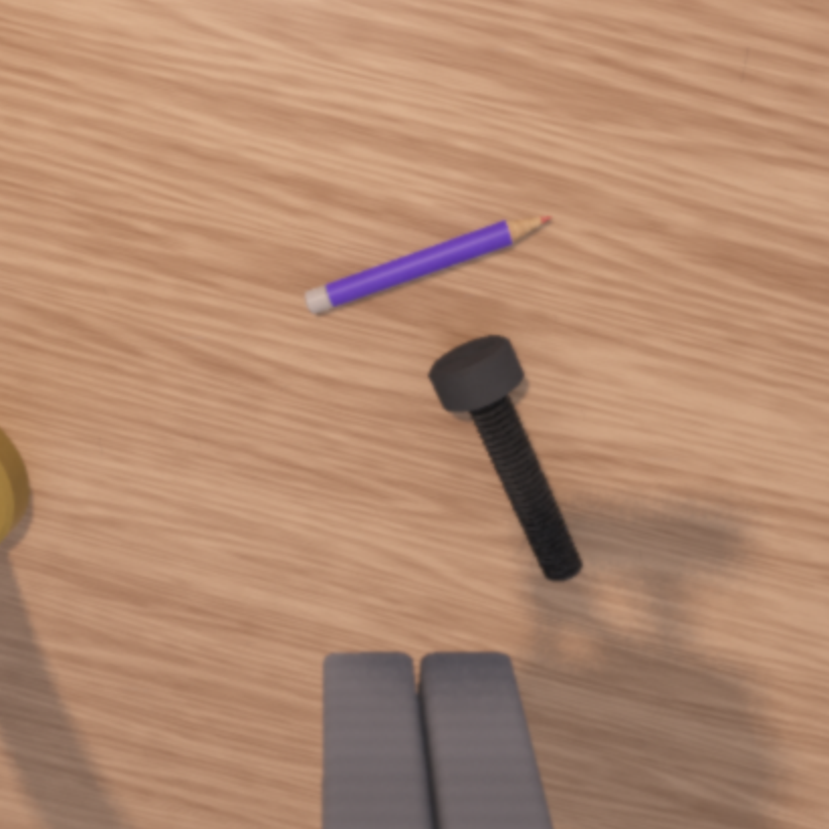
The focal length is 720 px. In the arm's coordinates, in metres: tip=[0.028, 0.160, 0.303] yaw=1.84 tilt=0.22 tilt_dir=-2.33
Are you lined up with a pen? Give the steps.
Pen: at (420, 263)
Spot straight below the gripper: (418, 274)
Gap right in the image ~ 0.000 m
Gap up in the image ~ 0.005 m
Image right, in the arm's axes = (cos(yaw), sin(yaw)) = (cos(1.84), sin(1.84)) = (-0.266, 0.964)
Image up, in the arm's axes = (-sin(yaw), cos(yaw)) = (-0.964, -0.266)
Move = gap right * image right + gap up * image up = 0.000 * (-0.266, 0.964) + 0.005 * (-0.964, -0.266) = (-0.005, -0.001) m
Target = tip + move = (0.028, 0.160) + (-0.005, -0.001) = (0.023, 0.159) m
Length of the move = sqrt((-0.005)**2 + (-0.001)**2) = 0.005 m
Lined up (within 0.02 m)? 0.005 < 0.02, so yes
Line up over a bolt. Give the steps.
Bolt: at (483, 392)
Spot straight below the gripper: (418, 274)
Gap right in the image ~ 0.029 m
Gap up in the image ~ -0.042 m
Image right, in the arm's axes = (cos(yaw), sin(yaw)) = (cos(1.84), sin(1.84)) = (-0.266, 0.964)
Image up, in the arm's axes = (-sin(yaw), cos(yaw)) = (-0.964, -0.266)
Move = gap right * image right + gap up * image up = 0.029 * (-0.266, 0.964) + (-0.042) * (-0.964, -0.266) = (0.033, 0.039) m
Target = tip + move = (0.028, 0.160) + (0.033, 0.039) = (0.061, 0.199) m
Length of the move = sqrt(0.033**2 + 0.039**2) = 0.051 m
Already lined up (within 0.02 m)? 0.051 >= 0.02, so no
